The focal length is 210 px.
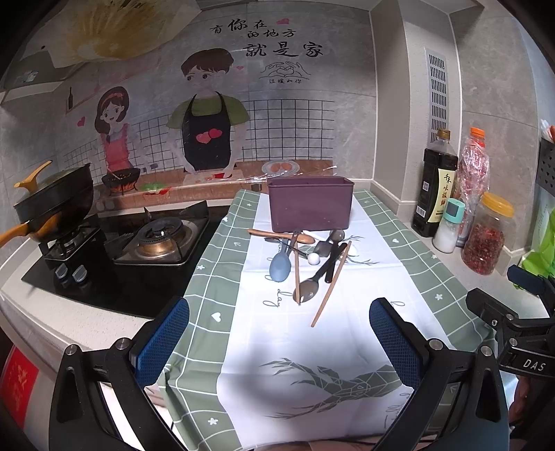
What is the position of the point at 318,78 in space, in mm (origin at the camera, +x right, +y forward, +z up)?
(119, 508, 467)

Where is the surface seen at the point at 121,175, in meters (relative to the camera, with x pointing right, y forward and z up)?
(-0.603, 0.634, 0.228)

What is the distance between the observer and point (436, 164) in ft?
1.18

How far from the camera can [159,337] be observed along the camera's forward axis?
0.235 ft

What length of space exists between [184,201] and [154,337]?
69.5 centimetres

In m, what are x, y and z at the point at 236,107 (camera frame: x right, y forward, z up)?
(-0.126, 0.553, 0.384)

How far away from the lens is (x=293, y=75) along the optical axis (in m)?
0.50

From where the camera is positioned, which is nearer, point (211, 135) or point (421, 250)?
point (421, 250)

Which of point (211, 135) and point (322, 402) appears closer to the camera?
point (322, 402)

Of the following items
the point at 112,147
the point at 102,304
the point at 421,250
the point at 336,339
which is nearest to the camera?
the point at 336,339

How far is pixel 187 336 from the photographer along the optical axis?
0.775 ft

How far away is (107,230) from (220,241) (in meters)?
0.45

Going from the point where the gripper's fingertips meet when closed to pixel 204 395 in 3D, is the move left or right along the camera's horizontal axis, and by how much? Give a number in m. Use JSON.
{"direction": "left", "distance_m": 0.080}

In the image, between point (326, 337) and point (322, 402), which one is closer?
point (322, 402)

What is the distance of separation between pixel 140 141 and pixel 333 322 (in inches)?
30.72

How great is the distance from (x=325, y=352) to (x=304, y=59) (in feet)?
2.33

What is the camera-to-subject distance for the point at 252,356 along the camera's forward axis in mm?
226

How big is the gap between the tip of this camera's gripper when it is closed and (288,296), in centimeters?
19.5

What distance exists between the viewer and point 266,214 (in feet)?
1.86

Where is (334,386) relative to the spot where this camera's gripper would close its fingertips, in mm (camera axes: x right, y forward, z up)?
(60, 49, -128)

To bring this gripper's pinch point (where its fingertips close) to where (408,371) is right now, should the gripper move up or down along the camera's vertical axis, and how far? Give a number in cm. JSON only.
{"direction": "down", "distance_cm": 1.8}

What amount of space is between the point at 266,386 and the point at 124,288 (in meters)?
0.31

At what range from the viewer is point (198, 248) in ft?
1.40

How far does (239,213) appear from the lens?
551mm

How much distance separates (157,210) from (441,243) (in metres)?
0.81

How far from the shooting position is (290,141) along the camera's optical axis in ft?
2.01

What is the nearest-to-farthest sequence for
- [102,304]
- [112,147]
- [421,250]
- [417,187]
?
[102,304], [421,250], [417,187], [112,147]
